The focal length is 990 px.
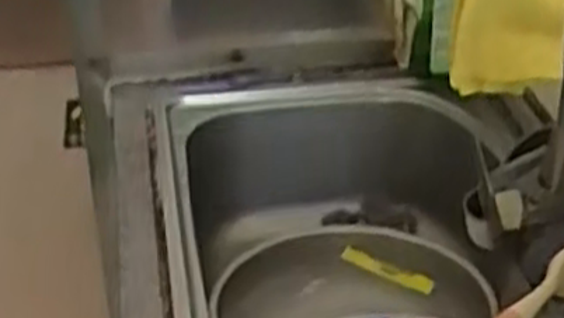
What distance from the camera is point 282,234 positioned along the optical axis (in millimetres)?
1105

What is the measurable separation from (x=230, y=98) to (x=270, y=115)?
5.8cm

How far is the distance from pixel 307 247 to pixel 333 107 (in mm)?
245

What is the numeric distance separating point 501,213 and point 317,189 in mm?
409

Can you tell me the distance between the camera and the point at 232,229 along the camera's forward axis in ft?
4.03

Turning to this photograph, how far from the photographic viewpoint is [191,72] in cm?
130.7

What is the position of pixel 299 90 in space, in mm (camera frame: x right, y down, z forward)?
(23, -88, 1290)

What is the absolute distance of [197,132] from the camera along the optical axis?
1159mm

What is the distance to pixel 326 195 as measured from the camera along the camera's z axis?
131.0cm

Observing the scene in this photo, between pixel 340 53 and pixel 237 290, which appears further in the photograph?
pixel 340 53

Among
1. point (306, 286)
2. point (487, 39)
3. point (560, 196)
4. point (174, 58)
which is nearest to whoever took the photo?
point (487, 39)

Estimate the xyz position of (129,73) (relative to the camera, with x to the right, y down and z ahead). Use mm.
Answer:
(-188, -106, 1268)

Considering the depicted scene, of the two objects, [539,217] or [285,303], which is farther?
[285,303]

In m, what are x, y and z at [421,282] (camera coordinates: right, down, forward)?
(0.163, 0.144, 1.148)

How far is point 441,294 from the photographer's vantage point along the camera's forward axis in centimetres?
114.8

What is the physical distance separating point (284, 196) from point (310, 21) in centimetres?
26.9

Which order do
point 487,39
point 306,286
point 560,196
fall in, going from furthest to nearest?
1. point 306,286
2. point 560,196
3. point 487,39

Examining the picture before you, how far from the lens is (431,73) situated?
1252 millimetres

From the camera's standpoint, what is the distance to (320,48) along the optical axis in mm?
1304

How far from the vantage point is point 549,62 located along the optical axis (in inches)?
33.15

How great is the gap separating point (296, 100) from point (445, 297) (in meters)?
0.33

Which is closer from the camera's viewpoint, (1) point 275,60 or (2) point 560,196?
(2) point 560,196

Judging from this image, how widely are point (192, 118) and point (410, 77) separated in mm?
284
